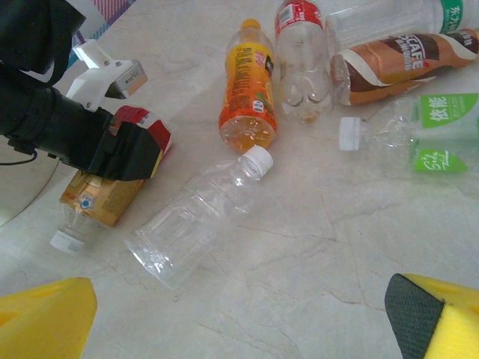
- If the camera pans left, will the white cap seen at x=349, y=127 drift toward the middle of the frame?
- no
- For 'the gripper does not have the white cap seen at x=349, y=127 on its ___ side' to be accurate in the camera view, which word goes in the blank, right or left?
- left
